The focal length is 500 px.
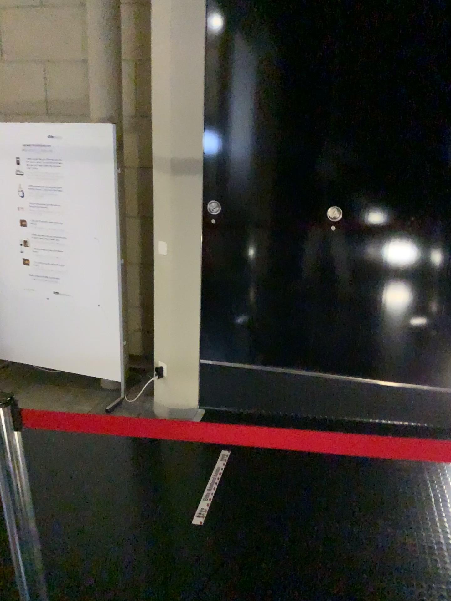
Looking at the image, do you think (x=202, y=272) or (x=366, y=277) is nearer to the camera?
(x=366, y=277)

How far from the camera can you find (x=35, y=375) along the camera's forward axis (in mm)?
4043

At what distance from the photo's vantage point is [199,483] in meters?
2.49

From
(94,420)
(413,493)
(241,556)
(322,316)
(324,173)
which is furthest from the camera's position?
(322,316)

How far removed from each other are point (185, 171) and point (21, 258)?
1610 millimetres

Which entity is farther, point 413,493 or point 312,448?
point 413,493

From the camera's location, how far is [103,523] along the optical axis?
2.23m

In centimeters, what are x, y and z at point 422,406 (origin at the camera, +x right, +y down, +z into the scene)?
(114, 65, 287)

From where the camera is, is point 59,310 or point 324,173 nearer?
point 324,173

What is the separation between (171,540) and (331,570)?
671mm

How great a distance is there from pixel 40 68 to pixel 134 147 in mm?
1339

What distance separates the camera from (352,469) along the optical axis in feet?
8.44

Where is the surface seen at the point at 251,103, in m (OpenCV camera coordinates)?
(0.15, -1.04, 2.71)

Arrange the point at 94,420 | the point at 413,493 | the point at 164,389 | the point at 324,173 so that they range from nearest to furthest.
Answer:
the point at 94,420
the point at 413,493
the point at 324,173
the point at 164,389

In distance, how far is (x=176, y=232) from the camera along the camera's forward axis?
119 inches

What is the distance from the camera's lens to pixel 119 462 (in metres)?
2.65

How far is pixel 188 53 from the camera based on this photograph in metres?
2.76

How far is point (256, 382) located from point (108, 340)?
1.22 m

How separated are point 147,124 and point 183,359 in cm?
152

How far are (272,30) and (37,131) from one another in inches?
69.8

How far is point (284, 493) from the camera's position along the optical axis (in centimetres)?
241

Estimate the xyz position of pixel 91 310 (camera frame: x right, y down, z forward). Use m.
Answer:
(-0.97, 0.12, 3.61)

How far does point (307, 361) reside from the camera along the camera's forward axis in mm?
2984
